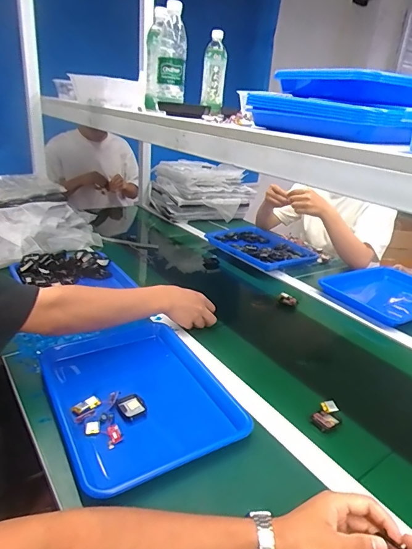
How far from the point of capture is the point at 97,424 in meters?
0.569

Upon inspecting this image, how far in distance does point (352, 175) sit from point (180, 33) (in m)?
0.580

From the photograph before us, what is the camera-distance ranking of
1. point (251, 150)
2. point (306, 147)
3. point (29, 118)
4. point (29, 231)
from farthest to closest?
1. point (29, 118)
2. point (29, 231)
3. point (251, 150)
4. point (306, 147)

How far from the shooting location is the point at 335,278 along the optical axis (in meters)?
1.087

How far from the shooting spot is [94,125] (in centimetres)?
95.3

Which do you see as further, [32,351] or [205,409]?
[32,351]

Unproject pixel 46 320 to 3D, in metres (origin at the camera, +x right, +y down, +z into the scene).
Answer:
(-0.257, 0.074, 0.630)

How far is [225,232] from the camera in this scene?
1332mm

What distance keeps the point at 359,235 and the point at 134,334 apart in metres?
0.819

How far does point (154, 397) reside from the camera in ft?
2.101

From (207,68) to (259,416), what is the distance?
0.874 m

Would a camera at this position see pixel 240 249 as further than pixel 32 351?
Yes

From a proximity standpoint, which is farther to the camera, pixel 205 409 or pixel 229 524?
pixel 205 409

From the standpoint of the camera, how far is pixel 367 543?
1.271ft

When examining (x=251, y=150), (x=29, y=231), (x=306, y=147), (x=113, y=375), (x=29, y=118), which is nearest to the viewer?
(x=306, y=147)

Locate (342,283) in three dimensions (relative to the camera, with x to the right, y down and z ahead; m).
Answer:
(0.387, 0.025, 1.110)

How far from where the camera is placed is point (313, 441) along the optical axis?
1.970ft

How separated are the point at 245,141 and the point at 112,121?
479 mm

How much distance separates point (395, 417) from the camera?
0.908 metres

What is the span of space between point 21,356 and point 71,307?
5.94 inches

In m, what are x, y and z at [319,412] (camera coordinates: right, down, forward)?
(0.180, 0.219, 0.618)

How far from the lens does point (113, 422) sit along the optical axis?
57.8cm

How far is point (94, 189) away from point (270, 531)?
1599mm
